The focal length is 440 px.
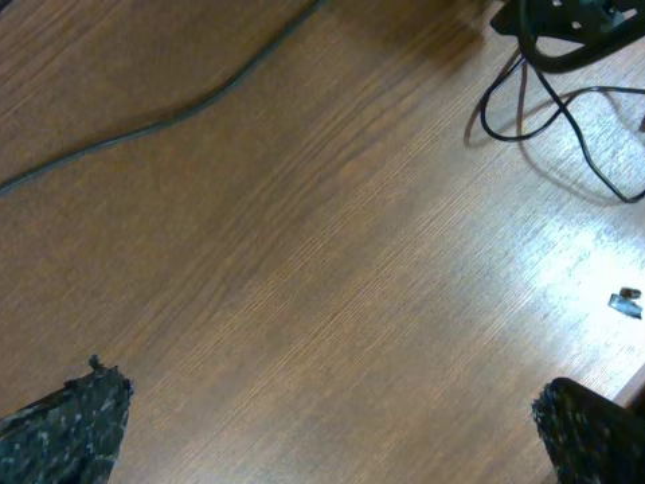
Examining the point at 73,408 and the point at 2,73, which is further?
the point at 2,73

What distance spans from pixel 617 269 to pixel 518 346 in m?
0.108

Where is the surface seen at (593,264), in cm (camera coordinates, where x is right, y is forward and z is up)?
(22.1, 34.4, -1.8)

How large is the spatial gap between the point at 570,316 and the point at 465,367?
0.325 feet

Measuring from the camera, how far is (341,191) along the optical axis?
30.2 cm

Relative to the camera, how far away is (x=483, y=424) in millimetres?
339

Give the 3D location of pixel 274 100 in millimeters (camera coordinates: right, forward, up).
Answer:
(-31, 289, 93)

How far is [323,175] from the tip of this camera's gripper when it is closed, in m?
0.219

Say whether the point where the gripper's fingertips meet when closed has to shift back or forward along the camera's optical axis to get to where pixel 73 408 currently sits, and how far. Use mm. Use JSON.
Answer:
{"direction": "back", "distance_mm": 18}

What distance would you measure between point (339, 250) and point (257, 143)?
0.091 metres

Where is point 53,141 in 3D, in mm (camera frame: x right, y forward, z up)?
(-162, 269, 60)

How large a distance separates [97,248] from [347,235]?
16.1 cm

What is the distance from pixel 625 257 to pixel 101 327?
1.314ft

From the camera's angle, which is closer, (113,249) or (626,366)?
(113,249)

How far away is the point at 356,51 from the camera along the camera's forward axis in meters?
0.295

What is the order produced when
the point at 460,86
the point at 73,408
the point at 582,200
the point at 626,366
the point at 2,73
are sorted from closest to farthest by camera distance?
1. the point at 73,408
2. the point at 2,73
3. the point at 460,86
4. the point at 582,200
5. the point at 626,366

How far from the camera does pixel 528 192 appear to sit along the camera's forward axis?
1.073ft

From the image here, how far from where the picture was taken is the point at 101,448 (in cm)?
8.7

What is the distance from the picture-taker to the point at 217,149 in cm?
28.6

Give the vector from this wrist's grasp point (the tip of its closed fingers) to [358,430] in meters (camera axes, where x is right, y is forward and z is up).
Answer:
(0.023, 0.225, -0.106)

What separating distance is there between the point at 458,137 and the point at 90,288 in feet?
0.881

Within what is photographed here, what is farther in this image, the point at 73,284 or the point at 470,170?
the point at 470,170

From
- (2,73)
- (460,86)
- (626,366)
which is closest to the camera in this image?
(2,73)

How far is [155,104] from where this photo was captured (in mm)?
277

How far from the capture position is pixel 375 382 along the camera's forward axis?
319 mm

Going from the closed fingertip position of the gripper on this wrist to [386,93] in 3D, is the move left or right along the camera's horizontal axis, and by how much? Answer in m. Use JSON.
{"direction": "right", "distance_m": 0.041}

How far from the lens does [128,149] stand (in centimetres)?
27.7
